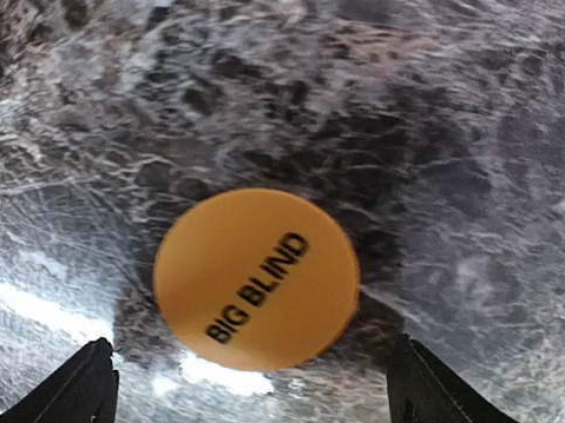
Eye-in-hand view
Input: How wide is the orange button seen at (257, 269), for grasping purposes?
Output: 0.049 metres
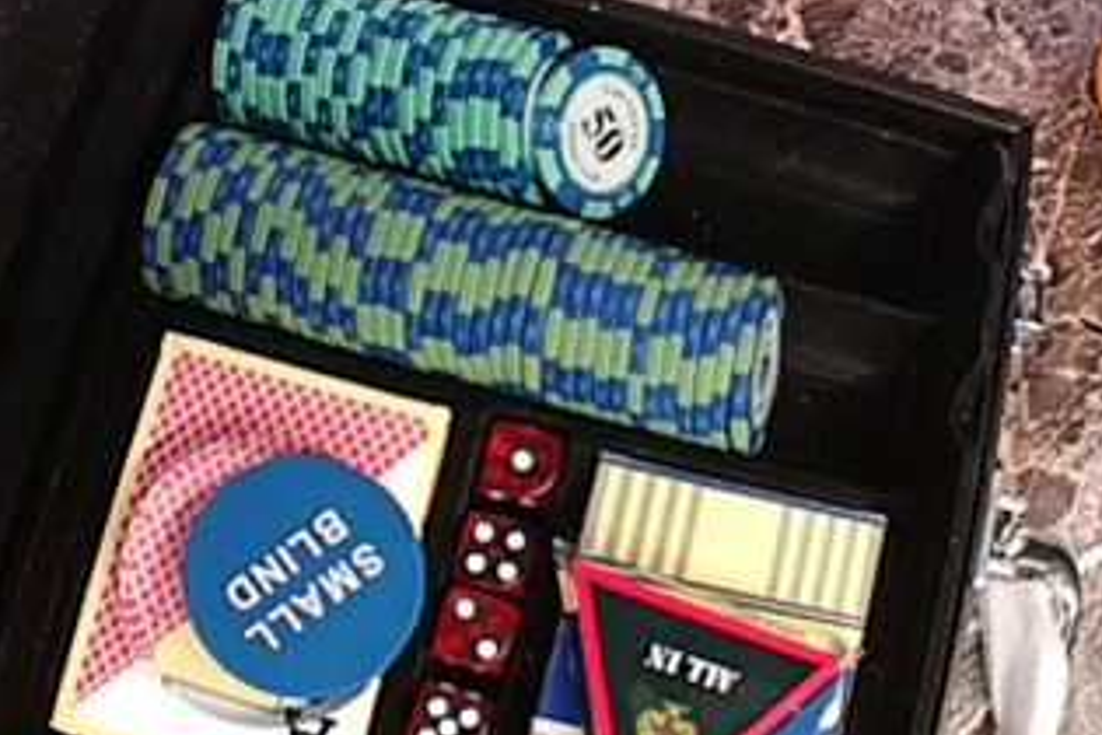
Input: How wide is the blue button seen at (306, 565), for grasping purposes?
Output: 0.048 metres
